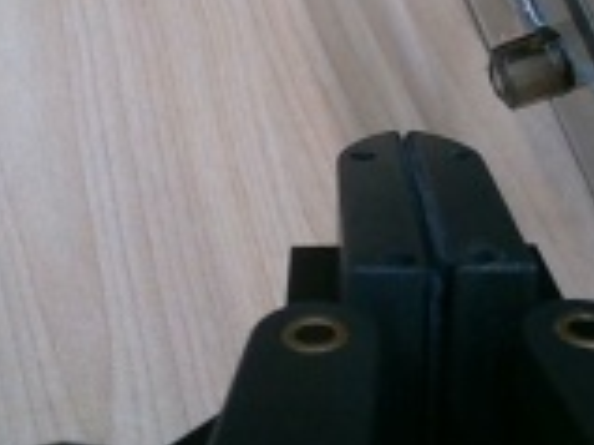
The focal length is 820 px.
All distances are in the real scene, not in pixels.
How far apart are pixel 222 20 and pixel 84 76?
3.3cm

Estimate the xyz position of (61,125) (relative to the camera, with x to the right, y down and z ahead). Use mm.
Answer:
(-50, -21, 175)

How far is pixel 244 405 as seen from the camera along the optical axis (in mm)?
62

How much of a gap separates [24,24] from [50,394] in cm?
8.0

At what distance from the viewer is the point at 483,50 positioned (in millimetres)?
176

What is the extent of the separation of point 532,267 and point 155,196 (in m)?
0.110

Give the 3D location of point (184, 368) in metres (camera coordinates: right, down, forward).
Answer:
(-0.022, 0.028, 0.164)

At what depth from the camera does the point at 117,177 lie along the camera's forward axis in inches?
6.79

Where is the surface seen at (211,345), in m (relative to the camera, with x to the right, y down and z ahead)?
(-0.017, 0.024, 0.165)

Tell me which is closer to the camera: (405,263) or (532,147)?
(405,263)

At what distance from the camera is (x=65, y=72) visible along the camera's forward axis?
178 millimetres

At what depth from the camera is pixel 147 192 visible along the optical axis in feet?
0.563

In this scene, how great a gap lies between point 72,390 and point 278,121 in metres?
0.068

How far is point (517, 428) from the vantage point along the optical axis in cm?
7.3

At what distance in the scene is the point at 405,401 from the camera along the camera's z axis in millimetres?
77

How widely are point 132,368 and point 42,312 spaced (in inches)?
0.85

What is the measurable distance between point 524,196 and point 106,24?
99mm

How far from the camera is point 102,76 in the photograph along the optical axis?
0.177 m

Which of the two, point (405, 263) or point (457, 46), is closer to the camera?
point (405, 263)

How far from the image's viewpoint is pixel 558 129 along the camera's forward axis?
17.2cm
